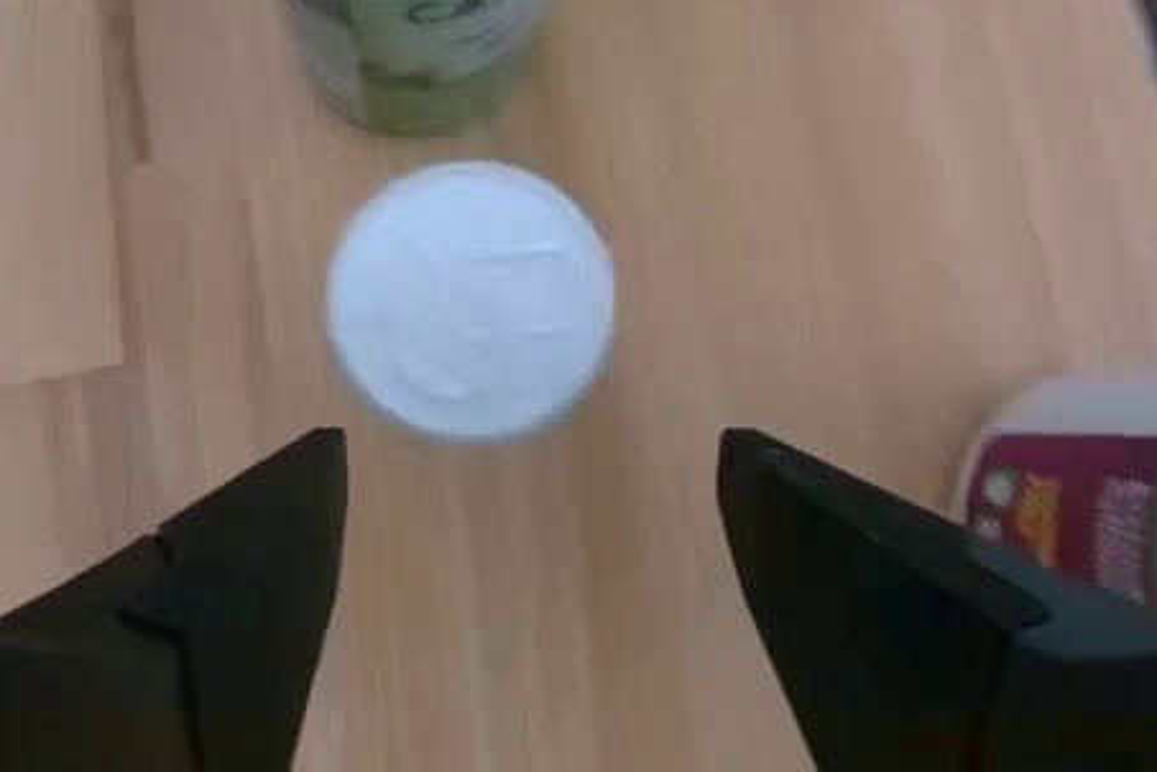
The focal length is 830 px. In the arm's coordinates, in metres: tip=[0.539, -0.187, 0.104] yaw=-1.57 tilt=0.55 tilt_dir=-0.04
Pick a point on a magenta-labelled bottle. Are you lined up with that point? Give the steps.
Magenta-labelled bottle: pixel (1132, 479)
Where the gripper would land: (510, 464)
Offset right in the image ≈ 0.092 m
Offset up in the image ≈ -0.002 m
Image right, in the arm's axes = (cos(yaw), sin(yaw)) = (cos(-1.57), sin(-1.57)) = (0.001, -1.000)
Image up, in the arm's axes = (-sin(yaw), cos(yaw)) = (1.000, 0.001)
Move = offset right × image right + offset up × image up = 0.092 × (0.001, -1.000) + (-0.002) × (1.000, 0.001) = (-0.002, -0.092) m
Goal = tip + move = (0.539, -0.187) + (-0.002, -0.092) = (0.537, -0.279) m
Distance to move = √((-0.002)² + (-0.092)²) = 0.092 m
Lined up (within 0.02 m)? 0.092 ≥ 0.02, so no
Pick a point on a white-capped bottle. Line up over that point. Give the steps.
White-capped bottle: pixel (471, 300)
Where the gripper would land: (510, 464)
Offset right in the image ≈ -0.010 m
Offset up in the image ≈ 0.017 m
Image right, in the arm's axes = (cos(yaw), sin(yaw)) = (cos(-1.57), sin(-1.57)) = (0.001, -1.000)
Image up, in the arm's axes = (-sin(yaw), cos(yaw)) = (1.000, 0.001)
Move = offset right × image right + offset up × image up = -0.010 × (0.001, -1.000) + 0.017 × (1.000, 0.001) = (0.017, 0.010) m
Goal = tip + move = (0.539, -0.187) + (0.017, 0.010) = (0.556, -0.177) m
Distance to move = √(0.017² + 0.010²) = 0.01972 m
Lined up already (within 0.02 m)? 0.01972 < 0.02, so yes
